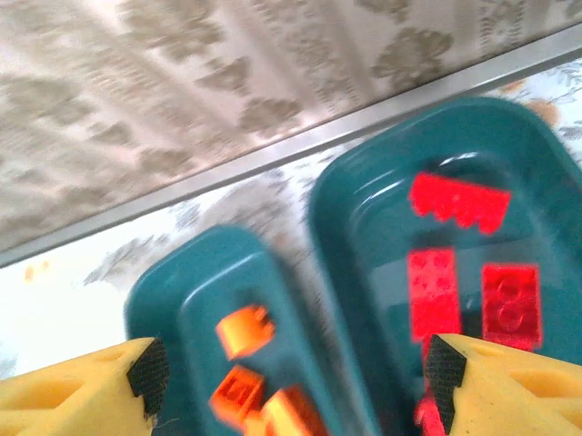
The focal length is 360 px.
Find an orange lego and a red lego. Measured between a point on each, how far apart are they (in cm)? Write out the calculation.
Orange lego: pixel (247, 329), depth ≈ 30.7 cm
Red lego: pixel (447, 197), depth ≈ 25.3 cm
Gap in the image plane ≈ 18.7 cm
Depth gap = 30.7 - 25.3 = 5.4 cm
Straight-line distance = sqrt(gap in the image plane^2 + depth gap^2) = sqrt(18.7^2 + 5.4^2) = 19.5 cm
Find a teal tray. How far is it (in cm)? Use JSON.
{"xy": [487, 141], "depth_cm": 25.8}
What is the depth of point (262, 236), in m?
0.354
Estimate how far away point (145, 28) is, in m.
0.243
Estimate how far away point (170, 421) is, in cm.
30.3
